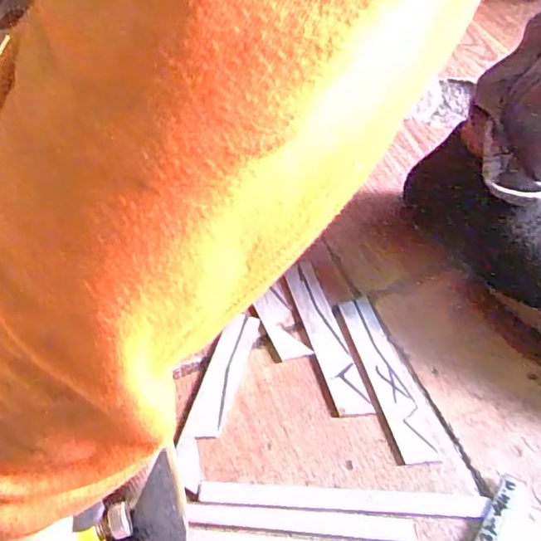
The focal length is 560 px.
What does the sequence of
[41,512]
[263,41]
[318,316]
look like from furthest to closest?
[318,316] → [41,512] → [263,41]

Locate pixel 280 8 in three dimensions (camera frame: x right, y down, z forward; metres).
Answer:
(0.001, -0.041, 0.087)

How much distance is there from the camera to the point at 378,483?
364 millimetres

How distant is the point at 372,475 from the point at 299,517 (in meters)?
0.055

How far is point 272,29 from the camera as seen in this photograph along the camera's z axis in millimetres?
89

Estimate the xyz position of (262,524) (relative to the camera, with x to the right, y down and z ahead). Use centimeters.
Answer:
(-0.5, 16.0, 35.3)

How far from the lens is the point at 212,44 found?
0.088 meters

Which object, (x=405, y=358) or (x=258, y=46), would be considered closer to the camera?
(x=258, y=46)

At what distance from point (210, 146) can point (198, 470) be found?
316 mm

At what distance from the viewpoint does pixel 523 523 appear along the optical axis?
344mm

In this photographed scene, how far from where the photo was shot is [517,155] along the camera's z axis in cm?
34.4

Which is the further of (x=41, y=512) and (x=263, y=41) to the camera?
(x=41, y=512)

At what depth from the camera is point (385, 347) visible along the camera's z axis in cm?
41.5

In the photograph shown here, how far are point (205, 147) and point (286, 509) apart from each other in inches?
12.28

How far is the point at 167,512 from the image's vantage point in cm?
31.9

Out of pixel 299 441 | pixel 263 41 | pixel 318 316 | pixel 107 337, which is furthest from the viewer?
pixel 318 316

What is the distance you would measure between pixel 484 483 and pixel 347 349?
0.411 ft

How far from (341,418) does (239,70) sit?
33.0 cm

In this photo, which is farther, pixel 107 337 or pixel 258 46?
pixel 107 337

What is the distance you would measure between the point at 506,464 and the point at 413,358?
92 mm

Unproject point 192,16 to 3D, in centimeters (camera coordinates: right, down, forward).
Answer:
(-1.2, -3.9, 8.5)

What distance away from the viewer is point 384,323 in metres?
0.430

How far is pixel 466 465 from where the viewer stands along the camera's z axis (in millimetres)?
368
